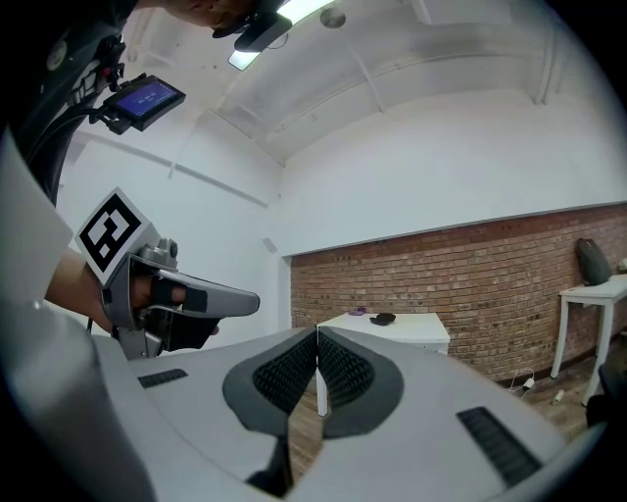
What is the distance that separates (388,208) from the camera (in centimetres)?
122.0

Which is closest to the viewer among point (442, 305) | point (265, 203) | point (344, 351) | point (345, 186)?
point (344, 351)

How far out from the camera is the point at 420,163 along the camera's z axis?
107.8 centimetres

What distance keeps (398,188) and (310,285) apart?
1408mm

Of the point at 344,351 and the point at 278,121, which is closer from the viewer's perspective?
the point at 344,351

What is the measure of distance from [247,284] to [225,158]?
1.622 metres

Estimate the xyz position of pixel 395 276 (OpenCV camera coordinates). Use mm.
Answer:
(704, 208, 1224)

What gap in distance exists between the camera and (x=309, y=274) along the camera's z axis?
180.3cm

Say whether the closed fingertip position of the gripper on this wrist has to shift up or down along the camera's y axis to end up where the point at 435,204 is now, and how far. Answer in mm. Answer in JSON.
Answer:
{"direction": "up", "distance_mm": 448}

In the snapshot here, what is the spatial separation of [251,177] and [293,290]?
1.658 metres

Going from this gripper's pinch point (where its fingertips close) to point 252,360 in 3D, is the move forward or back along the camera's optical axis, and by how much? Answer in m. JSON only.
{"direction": "back", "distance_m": 0.052}

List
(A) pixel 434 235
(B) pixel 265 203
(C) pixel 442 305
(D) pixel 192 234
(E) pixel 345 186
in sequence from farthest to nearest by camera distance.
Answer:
(B) pixel 265 203 → (E) pixel 345 186 → (D) pixel 192 234 → (A) pixel 434 235 → (C) pixel 442 305

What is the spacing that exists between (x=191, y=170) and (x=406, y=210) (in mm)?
2182

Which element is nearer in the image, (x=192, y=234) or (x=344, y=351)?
(x=344, y=351)

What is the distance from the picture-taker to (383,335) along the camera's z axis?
0.702 metres

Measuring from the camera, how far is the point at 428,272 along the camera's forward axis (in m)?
1.063

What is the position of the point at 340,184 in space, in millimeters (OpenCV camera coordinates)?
(268, -770, 1570)

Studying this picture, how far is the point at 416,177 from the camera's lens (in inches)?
42.97

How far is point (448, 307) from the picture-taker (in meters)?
0.913

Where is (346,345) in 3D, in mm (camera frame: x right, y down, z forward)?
(17, 53, 76)

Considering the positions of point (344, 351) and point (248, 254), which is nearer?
point (344, 351)

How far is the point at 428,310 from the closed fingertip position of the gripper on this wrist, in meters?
1.357

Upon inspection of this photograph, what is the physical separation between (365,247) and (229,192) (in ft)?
5.560

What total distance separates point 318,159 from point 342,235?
1233 millimetres

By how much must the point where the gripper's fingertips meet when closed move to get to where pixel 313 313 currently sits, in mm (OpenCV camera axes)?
(-38, 659, 1557)

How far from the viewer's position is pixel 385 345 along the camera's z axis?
71 mm

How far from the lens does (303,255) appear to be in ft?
6.282
